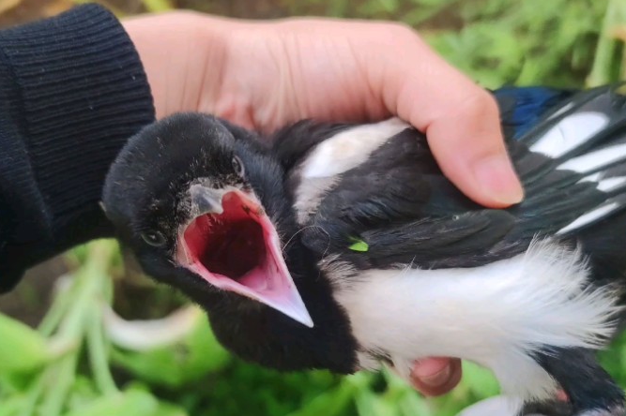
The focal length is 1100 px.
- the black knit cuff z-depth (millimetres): 333
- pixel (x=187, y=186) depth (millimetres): 287
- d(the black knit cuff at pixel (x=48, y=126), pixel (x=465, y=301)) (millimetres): 140
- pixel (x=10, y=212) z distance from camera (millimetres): 318
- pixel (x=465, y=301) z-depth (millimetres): 288
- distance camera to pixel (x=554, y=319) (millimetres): 294
